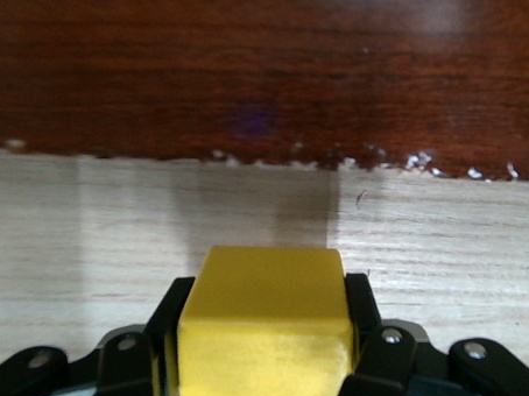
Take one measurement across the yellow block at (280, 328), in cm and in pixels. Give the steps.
True size ≈ 4.7 cm
Edges: (178, 328), (352, 328)
Size in the image = 352 - 178 = 174 px
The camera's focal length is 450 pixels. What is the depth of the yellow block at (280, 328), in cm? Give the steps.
Distance from the camera = focal length × true size / size in the image = 450 × 4.7 / 174 = 12.2 cm
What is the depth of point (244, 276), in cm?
14.4
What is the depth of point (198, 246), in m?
0.19
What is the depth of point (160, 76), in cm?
10.8
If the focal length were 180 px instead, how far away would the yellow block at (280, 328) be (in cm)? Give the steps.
Distance from the camera = focal length × true size / size in the image = 180 × 4.7 / 174 = 4.9 cm
